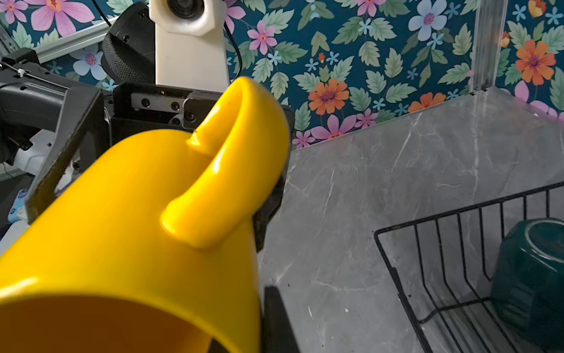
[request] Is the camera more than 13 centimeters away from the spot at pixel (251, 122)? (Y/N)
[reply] N
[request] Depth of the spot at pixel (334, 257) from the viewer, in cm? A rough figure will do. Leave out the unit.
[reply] 52
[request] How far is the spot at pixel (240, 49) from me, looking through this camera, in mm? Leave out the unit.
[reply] 634
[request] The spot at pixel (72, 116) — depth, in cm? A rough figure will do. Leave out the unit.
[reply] 14
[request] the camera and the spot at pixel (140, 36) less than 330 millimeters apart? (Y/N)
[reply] Y
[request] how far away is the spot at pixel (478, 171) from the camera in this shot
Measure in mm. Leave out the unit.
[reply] 570
